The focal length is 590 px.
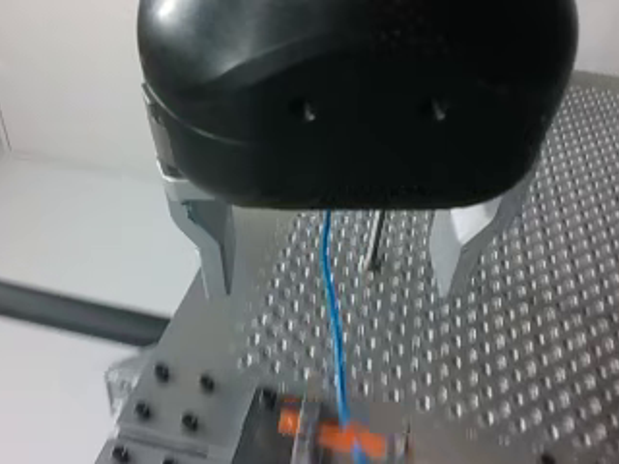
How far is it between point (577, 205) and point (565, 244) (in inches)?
2.87

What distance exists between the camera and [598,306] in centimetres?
47.6

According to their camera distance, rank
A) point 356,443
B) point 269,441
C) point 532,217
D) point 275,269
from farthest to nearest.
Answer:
1. point 532,217
2. point 275,269
3. point 269,441
4. point 356,443

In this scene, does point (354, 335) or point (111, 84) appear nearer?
point (354, 335)

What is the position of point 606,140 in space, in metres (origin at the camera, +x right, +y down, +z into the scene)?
(0.347, -0.107, 0.707)

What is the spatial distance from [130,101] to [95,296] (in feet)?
1.858

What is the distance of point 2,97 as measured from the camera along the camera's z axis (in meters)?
1.698

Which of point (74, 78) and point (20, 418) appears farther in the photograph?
point (74, 78)

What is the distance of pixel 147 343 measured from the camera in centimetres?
44.6

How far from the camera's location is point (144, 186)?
1.778 meters

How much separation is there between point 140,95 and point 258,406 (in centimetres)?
140.9

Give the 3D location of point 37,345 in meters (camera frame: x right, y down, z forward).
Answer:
(-0.608, 0.253, 1.296)

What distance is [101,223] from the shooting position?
161.7 cm

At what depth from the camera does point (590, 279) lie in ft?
1.638

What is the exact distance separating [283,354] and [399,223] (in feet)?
0.631

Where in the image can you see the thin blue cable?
(329, 290)

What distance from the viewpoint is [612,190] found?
61.7cm

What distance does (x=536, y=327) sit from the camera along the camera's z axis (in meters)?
0.448
